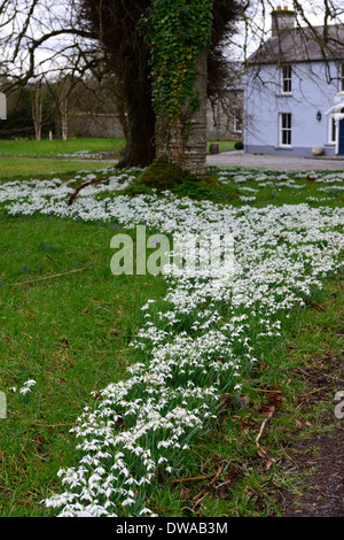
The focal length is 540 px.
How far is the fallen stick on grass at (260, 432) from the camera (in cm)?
296.8
